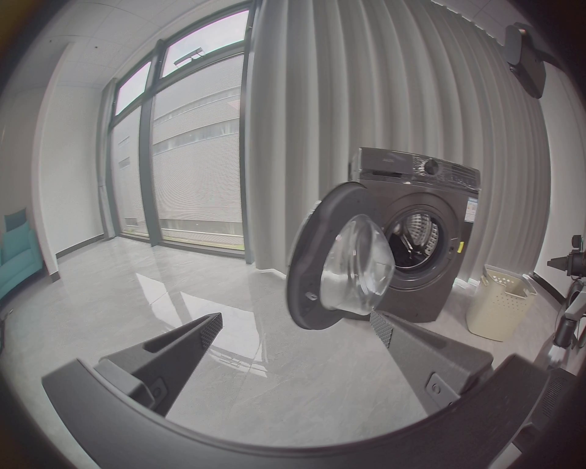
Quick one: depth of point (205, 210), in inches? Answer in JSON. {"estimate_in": 59}
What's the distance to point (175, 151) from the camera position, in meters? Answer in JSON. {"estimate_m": 1.36}
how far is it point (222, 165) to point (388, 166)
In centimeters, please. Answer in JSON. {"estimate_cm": 131}
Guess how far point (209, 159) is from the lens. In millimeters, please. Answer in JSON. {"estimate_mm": 1307}
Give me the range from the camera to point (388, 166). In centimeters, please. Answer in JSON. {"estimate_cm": 51}
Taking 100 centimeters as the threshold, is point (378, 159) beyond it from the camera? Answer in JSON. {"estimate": false}
